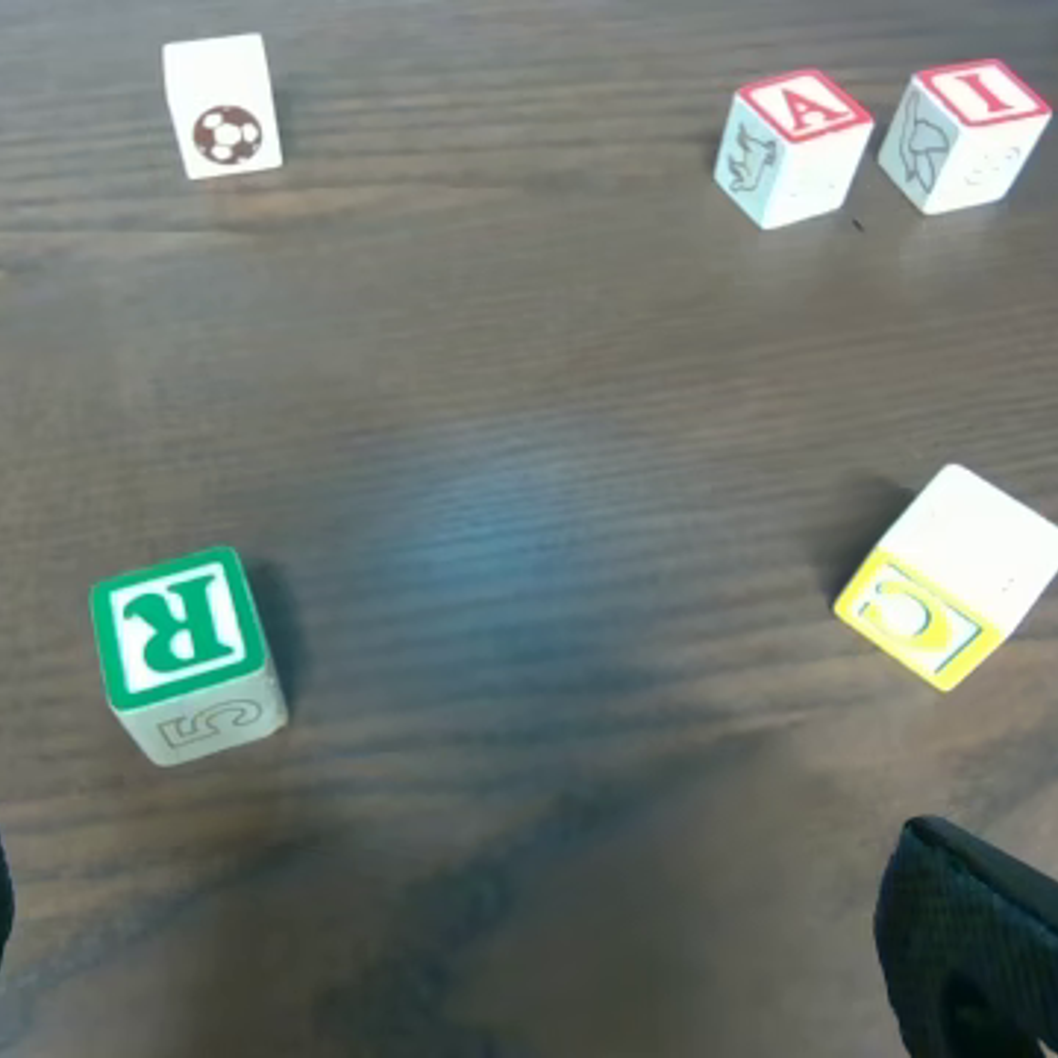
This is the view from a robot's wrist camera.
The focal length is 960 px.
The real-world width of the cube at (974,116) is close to 41 mm.
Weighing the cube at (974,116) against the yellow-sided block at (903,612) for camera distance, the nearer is the yellow-sided block.
